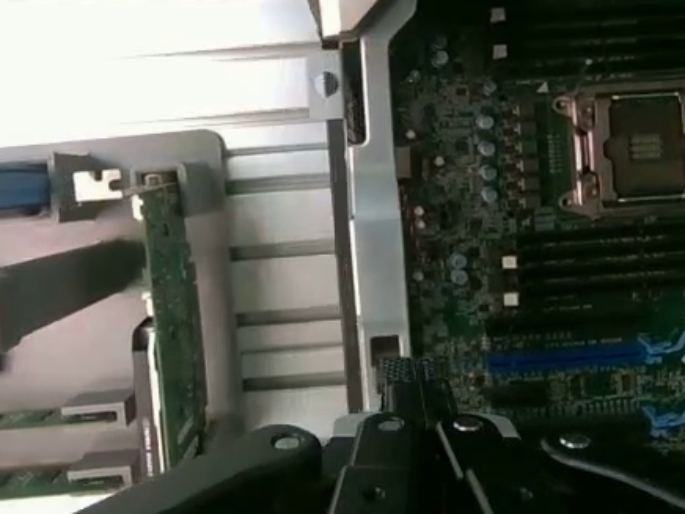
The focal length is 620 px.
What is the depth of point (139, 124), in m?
0.371
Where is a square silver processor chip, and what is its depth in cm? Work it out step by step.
Location: (644, 134)
Edges: (639, 82), (647, 213)
Size in the image = sqrt((647 - 639)^2 + (213 - 82)^2) = 131 px
Actual size ≈ 7.5 cm
Distance = focal length * actual size / size in the image = 620 * 7.5 / 131 = 35.5 cm
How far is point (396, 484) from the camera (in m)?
0.087
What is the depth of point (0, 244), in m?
0.361
